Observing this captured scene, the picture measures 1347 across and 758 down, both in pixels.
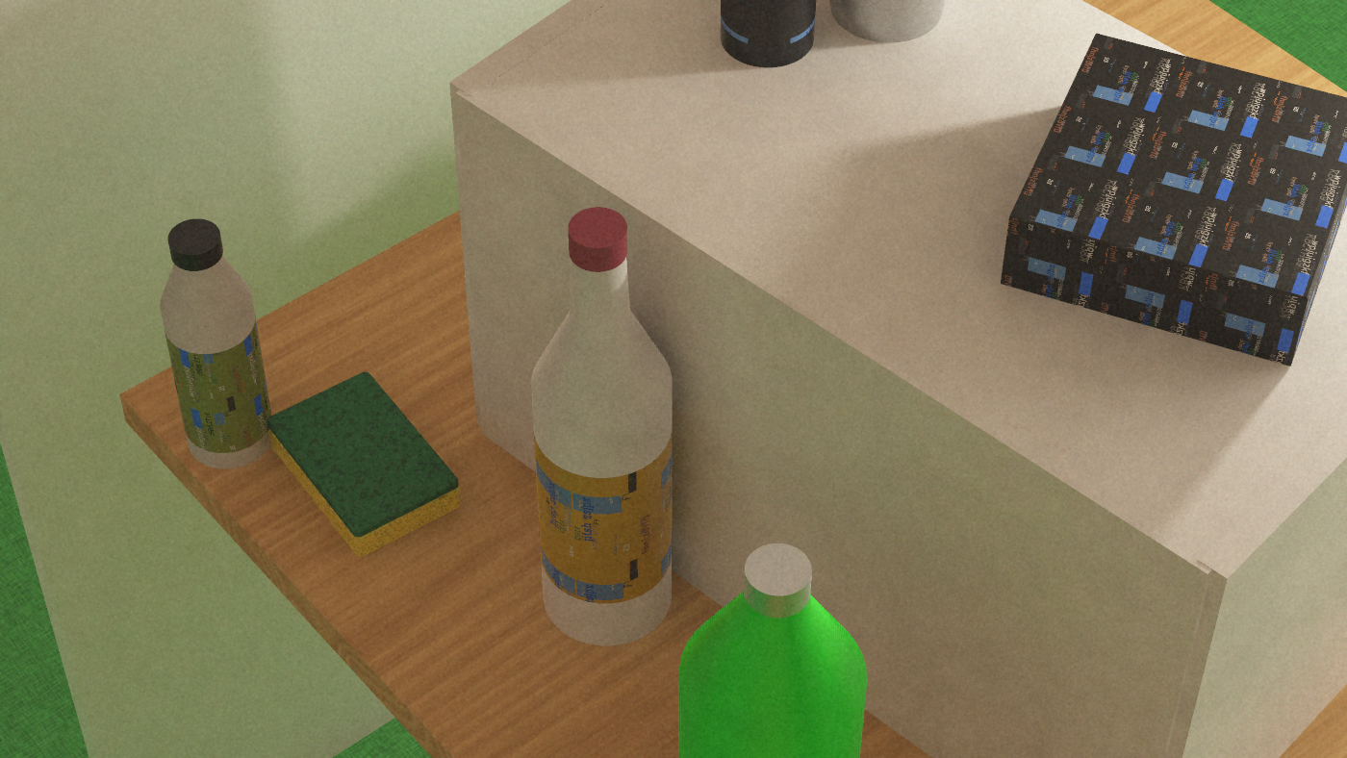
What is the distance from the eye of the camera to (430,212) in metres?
2.084

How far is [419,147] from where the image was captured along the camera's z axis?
2.029 m

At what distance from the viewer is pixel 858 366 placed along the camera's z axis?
1.313 m

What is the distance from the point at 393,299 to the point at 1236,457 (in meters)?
0.653

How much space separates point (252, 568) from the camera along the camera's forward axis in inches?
86.85

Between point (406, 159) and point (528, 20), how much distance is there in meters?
0.142

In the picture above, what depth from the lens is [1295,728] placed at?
57.94 inches

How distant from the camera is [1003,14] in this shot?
1.481m

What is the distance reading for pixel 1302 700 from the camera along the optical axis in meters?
1.449

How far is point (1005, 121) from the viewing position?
1420 mm

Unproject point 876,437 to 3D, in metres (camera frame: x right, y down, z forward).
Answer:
(0.103, 0.030, 1.337)

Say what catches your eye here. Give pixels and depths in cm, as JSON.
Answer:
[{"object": "sponge", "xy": [364, 463], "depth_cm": 159.1}]

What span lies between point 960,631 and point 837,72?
0.314m

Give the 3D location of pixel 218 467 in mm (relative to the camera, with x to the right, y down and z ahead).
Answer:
(-280, 55, 1621)

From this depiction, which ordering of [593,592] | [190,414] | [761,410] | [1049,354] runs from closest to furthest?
[1049,354]
[761,410]
[593,592]
[190,414]

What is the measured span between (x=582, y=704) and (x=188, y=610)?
76.4 centimetres

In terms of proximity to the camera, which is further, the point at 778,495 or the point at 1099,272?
the point at 778,495

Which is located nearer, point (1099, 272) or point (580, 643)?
point (1099, 272)
